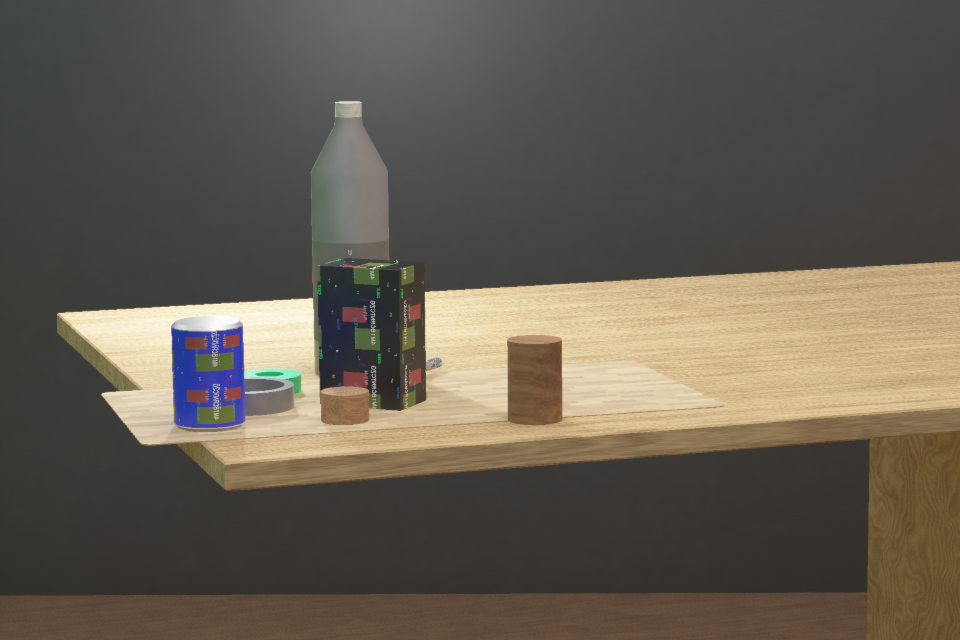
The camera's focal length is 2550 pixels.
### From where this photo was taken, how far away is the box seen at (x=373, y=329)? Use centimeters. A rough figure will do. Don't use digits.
two hundred seventy-two centimetres

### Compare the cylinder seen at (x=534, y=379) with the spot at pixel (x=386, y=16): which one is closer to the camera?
the cylinder seen at (x=534, y=379)

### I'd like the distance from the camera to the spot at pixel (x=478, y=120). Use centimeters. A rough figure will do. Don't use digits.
five hundred three centimetres

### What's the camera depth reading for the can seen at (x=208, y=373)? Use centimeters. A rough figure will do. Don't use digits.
two hundred sixty centimetres

